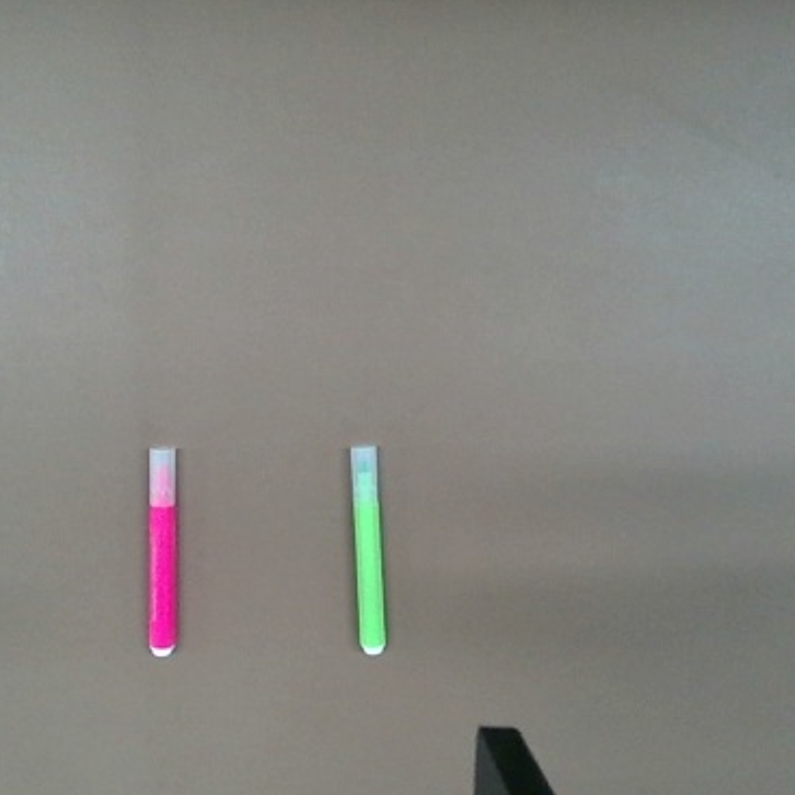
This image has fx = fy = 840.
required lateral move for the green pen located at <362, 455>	Right
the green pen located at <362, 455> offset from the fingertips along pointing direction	0.357 m
